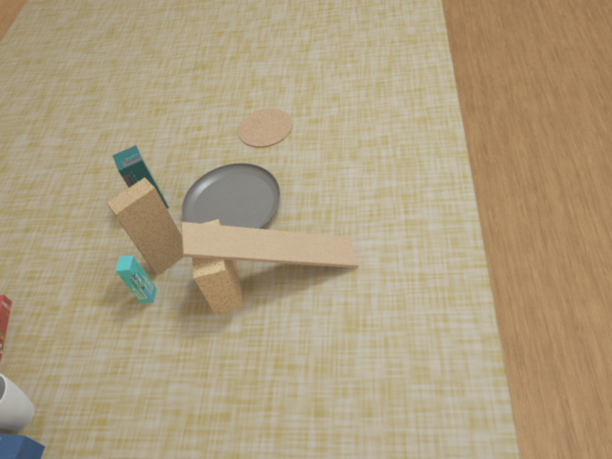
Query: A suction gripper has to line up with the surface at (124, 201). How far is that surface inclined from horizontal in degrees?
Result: 1
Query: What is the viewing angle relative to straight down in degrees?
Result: 38
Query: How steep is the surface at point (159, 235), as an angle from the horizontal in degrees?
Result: 90
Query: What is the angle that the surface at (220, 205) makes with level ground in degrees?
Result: 0
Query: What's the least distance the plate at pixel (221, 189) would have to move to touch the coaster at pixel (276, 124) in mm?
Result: 49
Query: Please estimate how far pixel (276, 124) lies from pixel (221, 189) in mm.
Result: 152
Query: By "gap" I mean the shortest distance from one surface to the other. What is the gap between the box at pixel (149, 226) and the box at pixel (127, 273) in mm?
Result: 20
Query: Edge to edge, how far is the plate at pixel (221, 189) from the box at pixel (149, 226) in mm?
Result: 18
